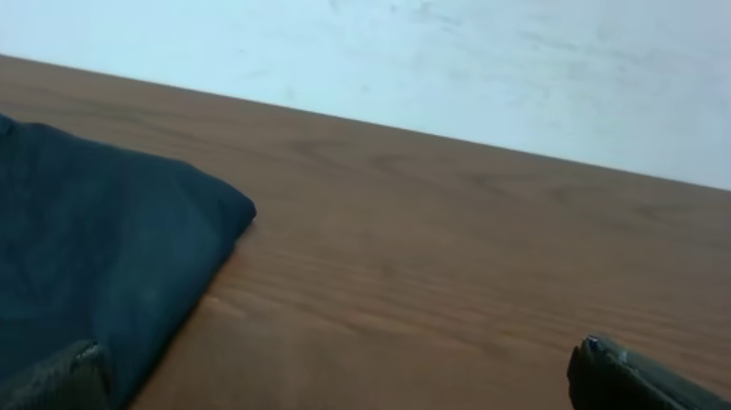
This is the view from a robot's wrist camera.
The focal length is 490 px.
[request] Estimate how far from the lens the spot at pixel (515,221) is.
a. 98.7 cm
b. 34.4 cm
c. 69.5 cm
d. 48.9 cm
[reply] d. 48.9 cm
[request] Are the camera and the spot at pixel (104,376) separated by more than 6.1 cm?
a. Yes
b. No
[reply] a. Yes
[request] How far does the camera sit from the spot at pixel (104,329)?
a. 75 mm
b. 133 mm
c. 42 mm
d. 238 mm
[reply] d. 238 mm
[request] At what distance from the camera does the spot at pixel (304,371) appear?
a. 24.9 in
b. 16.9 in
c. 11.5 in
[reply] c. 11.5 in
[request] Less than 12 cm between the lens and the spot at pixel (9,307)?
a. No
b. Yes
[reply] a. No
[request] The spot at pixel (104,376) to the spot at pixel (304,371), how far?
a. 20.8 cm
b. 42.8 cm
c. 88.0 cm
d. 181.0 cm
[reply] a. 20.8 cm
